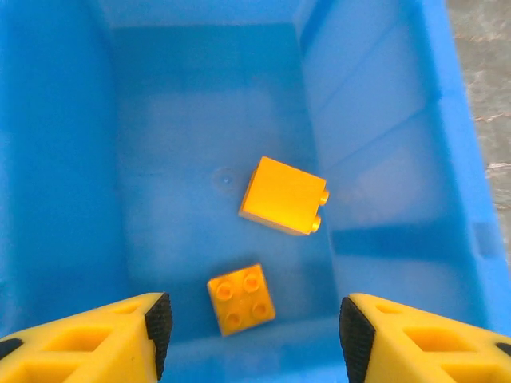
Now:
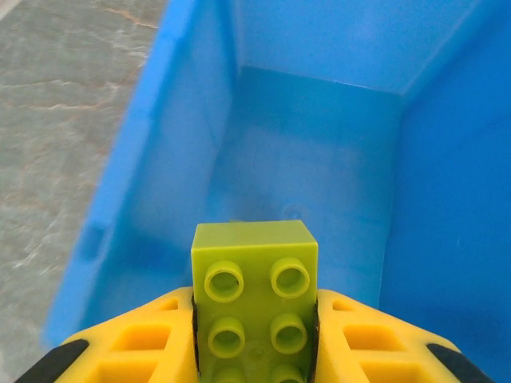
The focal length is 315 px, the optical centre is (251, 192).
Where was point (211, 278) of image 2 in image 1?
moved
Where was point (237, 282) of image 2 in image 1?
moved
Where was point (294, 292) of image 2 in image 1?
moved
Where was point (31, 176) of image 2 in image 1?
out of view
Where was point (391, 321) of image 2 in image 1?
on the gripper
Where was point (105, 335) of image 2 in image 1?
on the gripper
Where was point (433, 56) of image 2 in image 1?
out of view
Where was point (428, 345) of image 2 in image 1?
on the gripper
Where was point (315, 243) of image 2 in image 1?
moved
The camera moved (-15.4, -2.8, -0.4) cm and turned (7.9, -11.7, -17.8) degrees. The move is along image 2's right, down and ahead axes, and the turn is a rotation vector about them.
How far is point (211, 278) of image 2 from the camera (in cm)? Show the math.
In image 1: it moved, so can't triangulate
Estimated depth ≈ 7.4 cm
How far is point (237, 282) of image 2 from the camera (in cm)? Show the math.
In image 1: it moved, so can't triangulate
Estimated depth ≈ 7.7 cm
